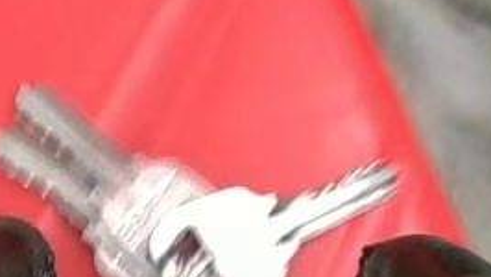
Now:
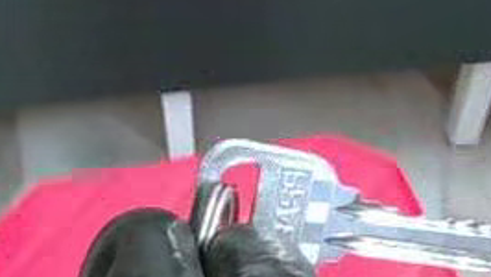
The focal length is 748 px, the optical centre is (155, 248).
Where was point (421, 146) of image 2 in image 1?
out of view
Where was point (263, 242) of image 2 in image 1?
moved
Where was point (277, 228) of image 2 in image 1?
moved
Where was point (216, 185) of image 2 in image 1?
moved
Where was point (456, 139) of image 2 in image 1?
out of view
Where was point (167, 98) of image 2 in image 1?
out of view
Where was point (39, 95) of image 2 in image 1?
out of view
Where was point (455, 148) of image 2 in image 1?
out of view
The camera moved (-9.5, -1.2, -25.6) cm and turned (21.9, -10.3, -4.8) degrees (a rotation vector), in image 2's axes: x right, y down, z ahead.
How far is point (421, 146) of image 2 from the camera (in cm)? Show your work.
In image 1: out of view, so can't triangulate
Depth ~ 108.5 cm
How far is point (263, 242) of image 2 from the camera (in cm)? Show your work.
In image 1: it moved, so can't triangulate
Depth ~ 8.4 cm
